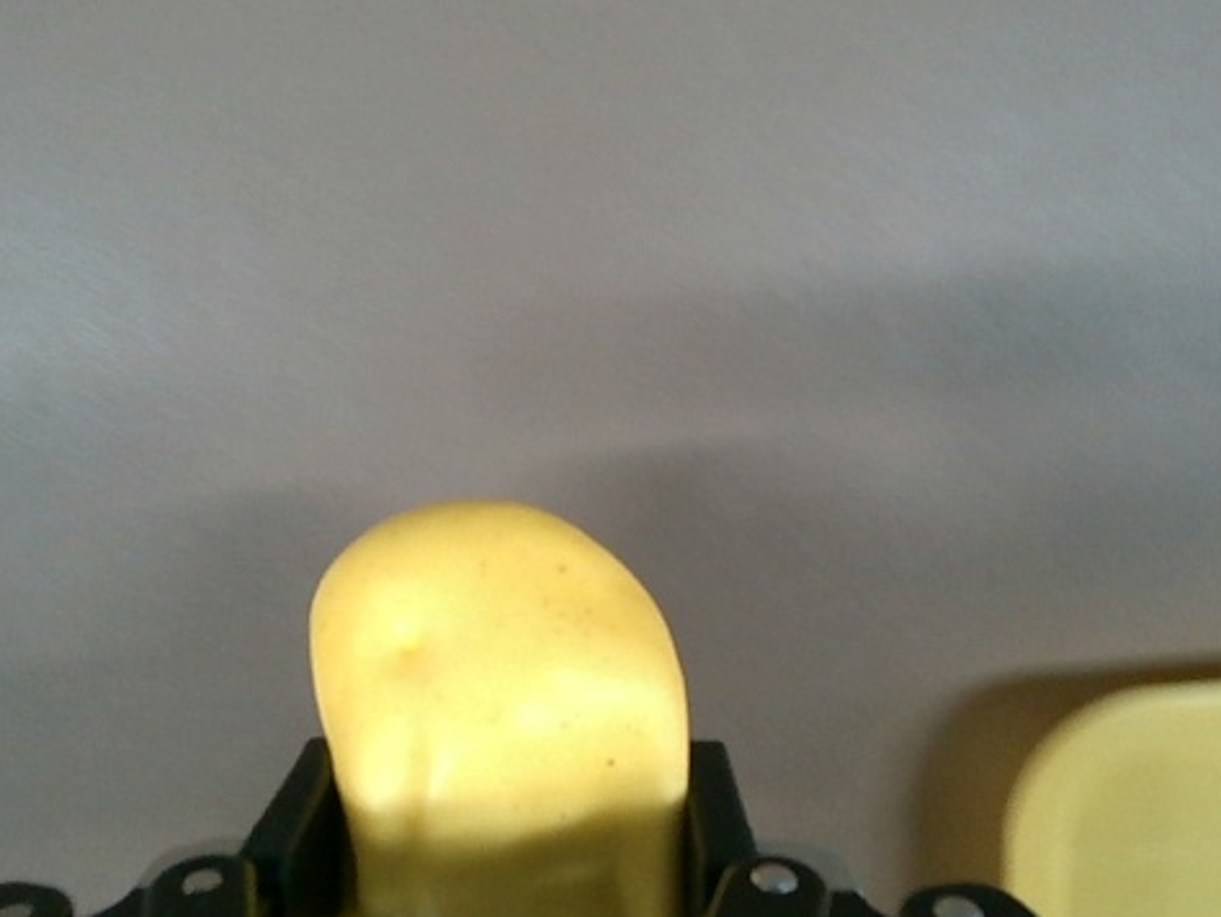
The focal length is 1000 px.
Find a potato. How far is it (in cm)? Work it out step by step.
Location: (501, 691)
Edge pixels: (338, 783), (686, 783)
Size in the image = 686 - 338 = 348 px
True size ~ 4.8 cm
Depth = focal length * true size / size in the image = 1000 * 4.8 / 348 = 13.8 cm
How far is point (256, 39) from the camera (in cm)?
23.3
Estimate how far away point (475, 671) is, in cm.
13.6
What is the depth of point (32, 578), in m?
0.245
